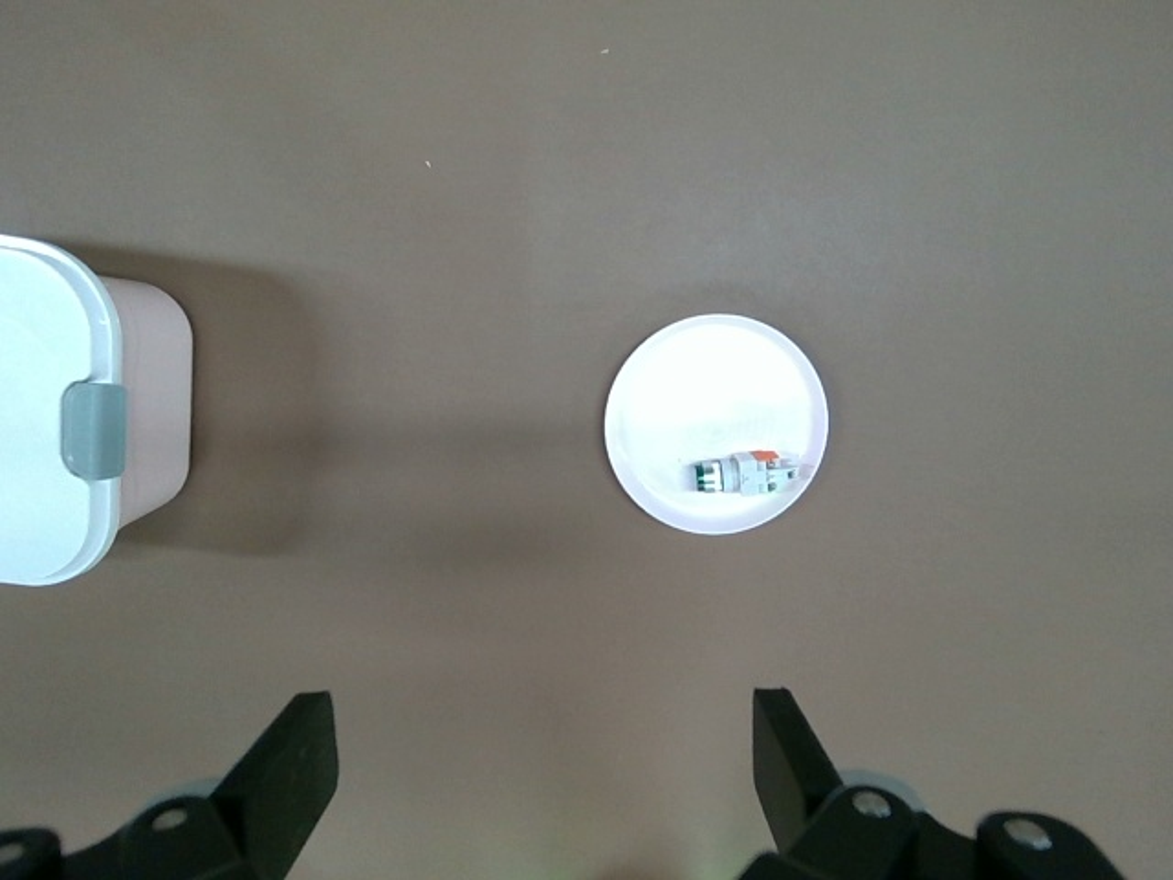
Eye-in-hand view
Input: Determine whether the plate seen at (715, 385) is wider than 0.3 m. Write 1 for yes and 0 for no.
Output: 0
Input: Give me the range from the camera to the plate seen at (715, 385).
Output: ~23.5 in
